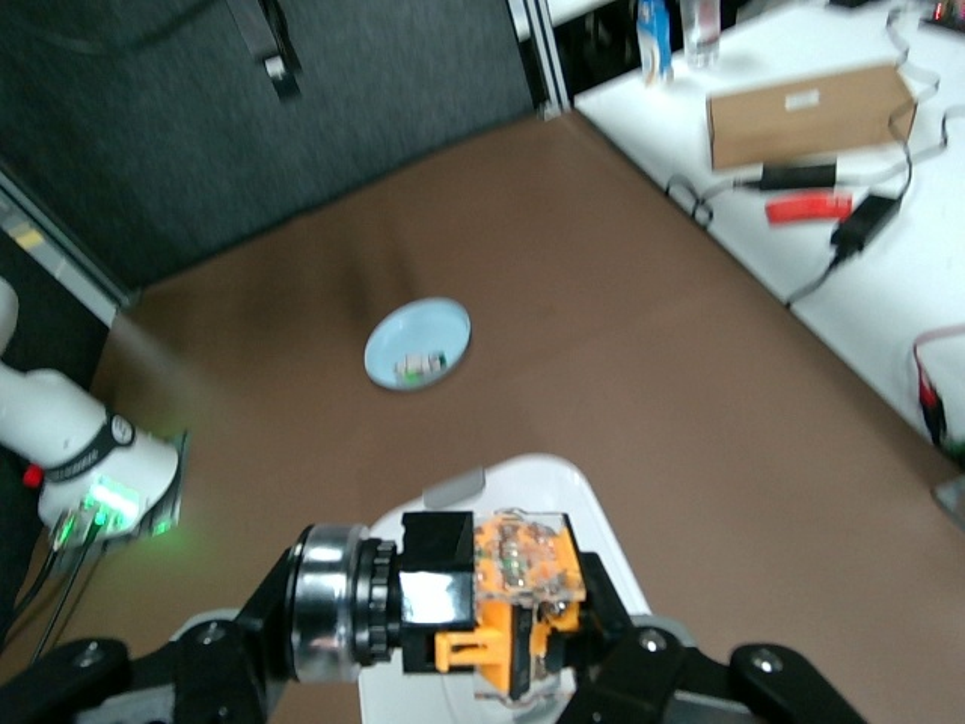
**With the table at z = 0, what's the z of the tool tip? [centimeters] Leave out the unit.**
47.2

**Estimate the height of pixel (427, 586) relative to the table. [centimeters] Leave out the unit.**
50.7

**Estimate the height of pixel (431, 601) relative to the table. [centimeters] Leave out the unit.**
50.6

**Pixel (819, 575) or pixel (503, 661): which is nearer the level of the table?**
pixel (819, 575)

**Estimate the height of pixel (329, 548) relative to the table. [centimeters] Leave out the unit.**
51.3

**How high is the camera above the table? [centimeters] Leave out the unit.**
62.2

